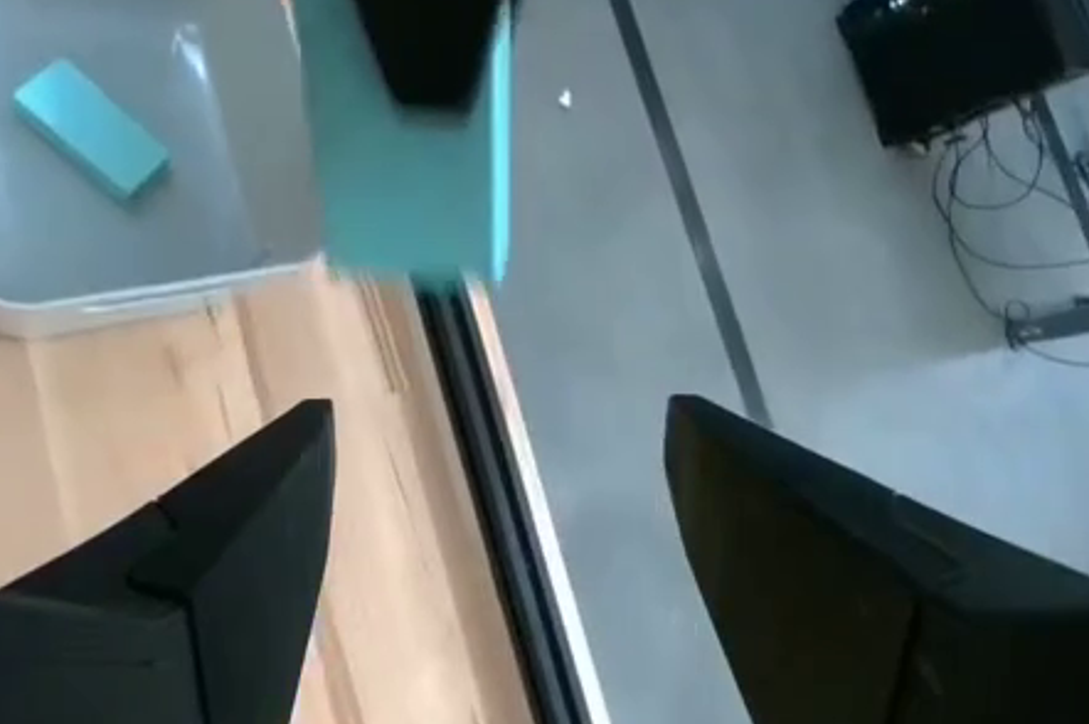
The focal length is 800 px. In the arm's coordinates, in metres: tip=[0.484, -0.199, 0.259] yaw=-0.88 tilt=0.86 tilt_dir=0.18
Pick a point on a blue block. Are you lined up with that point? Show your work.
Blue block: at (65, 107)
Going straight down, the gripper lands at: (144, 538)
Gap right in the image ≈ -0.059 m
Gap up in the image ≈ 0.172 m
Image right, in the arm's axes = (cos(yaw), sin(yaw)) = (cos(-0.88), sin(-0.88)) = (0.637, -0.771)
Image up, in the arm's axes = (-sin(yaw), cos(yaw)) = (0.771, 0.637)
Move = gap right × image right + gap up × image up = -0.059 × (0.637, -0.771) + 0.172 × (0.771, 0.637) = (0.095, 0.155) m
Goal = tip + move = (0.484, -0.199) + (0.095, 0.155) = (0.579, -0.044) m
Distance to move = √(0.095² + 0.155²) = 0.182 m
Lined up (within 0.02 m)? 0.182 ≥ 0.02, so no
